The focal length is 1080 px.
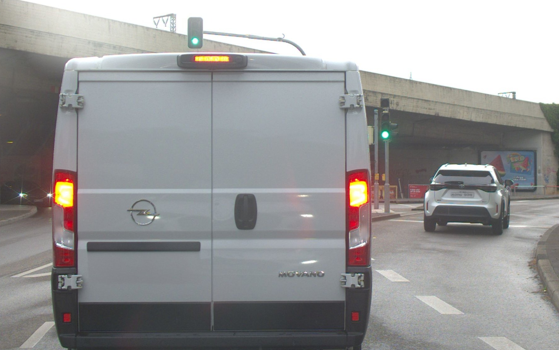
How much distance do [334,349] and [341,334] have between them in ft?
0.34

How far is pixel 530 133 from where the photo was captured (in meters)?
71.9

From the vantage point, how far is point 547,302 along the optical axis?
1227 centimetres

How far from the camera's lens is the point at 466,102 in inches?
2441

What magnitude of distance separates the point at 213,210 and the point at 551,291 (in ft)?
24.8

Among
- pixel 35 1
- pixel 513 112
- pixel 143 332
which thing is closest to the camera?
pixel 143 332

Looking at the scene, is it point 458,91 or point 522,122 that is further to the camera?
point 522,122

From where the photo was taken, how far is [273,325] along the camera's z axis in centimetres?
670

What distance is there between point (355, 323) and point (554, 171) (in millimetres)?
68068

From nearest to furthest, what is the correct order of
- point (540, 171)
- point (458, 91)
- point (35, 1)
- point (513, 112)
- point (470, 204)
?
point (470, 204) → point (35, 1) → point (458, 91) → point (513, 112) → point (540, 171)

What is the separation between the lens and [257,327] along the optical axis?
22.0 ft

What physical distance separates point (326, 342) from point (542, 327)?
4418 millimetres

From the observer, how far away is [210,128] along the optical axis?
22.0 ft

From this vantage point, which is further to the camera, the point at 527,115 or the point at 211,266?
the point at 527,115

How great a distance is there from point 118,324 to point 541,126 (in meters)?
65.9

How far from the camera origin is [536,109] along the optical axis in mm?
69142

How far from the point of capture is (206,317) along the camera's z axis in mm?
6707

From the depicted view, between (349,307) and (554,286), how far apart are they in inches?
291

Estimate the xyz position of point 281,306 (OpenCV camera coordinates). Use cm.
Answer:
(1, 81, 670)

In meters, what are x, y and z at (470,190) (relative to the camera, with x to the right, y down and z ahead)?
(4.19, 0.34, 23.59)

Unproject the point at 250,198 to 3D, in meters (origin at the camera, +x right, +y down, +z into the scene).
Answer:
(-0.18, 0.15, 6.67)

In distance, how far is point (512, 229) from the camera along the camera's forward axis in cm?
2411
